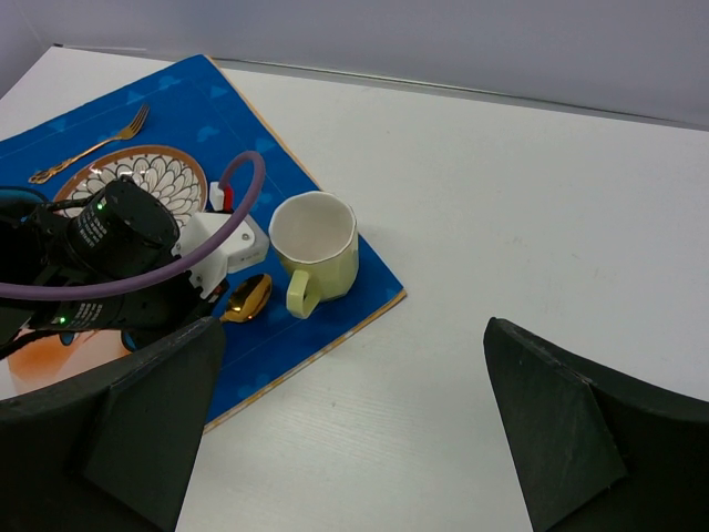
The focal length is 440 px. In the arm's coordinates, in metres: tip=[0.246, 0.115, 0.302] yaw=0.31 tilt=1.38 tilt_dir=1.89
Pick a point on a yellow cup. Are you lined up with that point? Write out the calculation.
Yellow cup: pixel (315, 249)
Where the gripper would land if lowered vertically: (376, 446)
Gap right in the image ~ -0.059 m
Gap up in the image ~ 0.192 m
Image right, in the arm's axes = (cos(yaw), sin(yaw)) = (cos(0.31), sin(0.31)) = (0.952, 0.305)
Image up, in the arm's axes = (-sin(yaw), cos(yaw)) = (-0.305, 0.952)
Move = gap right * image right + gap up * image up = -0.059 * (0.952, 0.305) + 0.192 * (-0.305, 0.952) = (-0.115, 0.165) m
New position = tip + move = (0.246, 0.115) + (-0.115, 0.165) = (0.131, 0.280) m
Length of the move = sqrt((-0.115)**2 + 0.165**2) = 0.201 m
Lined up (within 0.02 m)? 0.201 >= 0.02, so no
